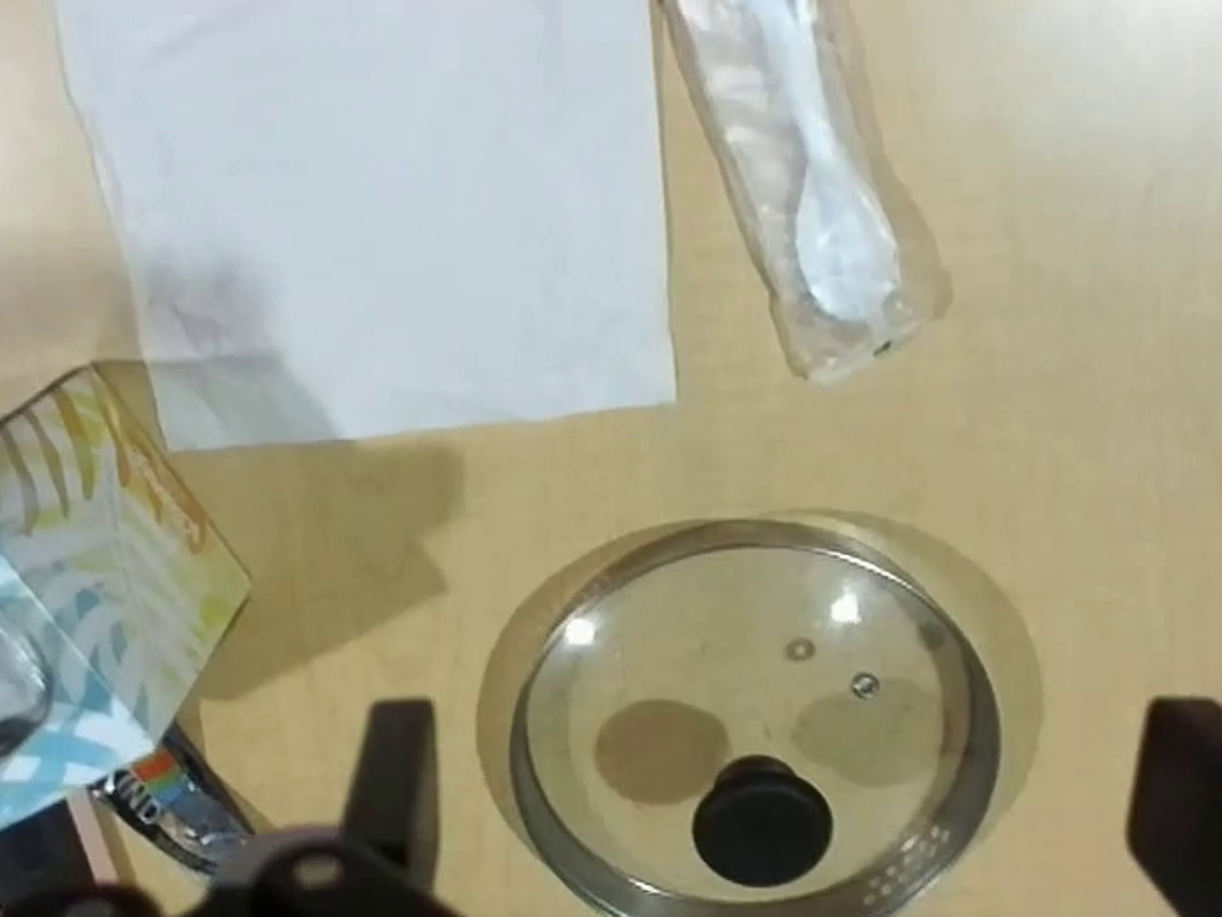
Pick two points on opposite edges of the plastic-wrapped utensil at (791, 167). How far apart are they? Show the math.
True span ≈ 5.2 cm
Edges: (729, 188), (870, 142)
Span in the image = √((870 − 729)² + (188 − 142)²) = 148 px
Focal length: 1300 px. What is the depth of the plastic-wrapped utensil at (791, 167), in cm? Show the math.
Distance = focal length × true span ÷ span in the image = 1300 × 5.2 ÷ 148 = 45.7 cm
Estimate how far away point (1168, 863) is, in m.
0.15
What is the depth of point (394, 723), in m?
0.14
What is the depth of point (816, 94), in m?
0.45
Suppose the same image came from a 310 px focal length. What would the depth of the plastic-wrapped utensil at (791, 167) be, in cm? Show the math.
Distance = focal length × true span ÷ span in the image = 310 × 5.2 ÷ 148 = 10.9 cm
